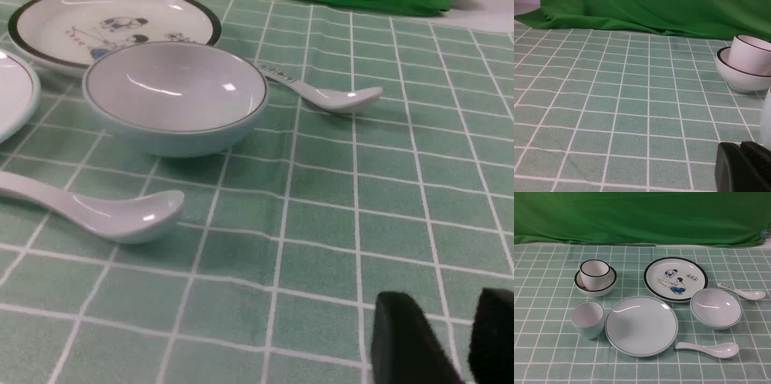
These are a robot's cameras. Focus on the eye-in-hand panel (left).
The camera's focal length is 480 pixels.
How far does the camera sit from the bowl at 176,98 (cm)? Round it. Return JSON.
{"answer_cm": 40}
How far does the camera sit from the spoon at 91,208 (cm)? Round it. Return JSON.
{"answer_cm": 30}
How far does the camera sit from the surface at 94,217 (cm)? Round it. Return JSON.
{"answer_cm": 29}
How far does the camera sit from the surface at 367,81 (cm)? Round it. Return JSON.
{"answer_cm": 47}
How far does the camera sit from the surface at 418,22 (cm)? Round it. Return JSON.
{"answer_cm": 59}
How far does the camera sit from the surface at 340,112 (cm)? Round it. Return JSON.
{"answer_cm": 42}
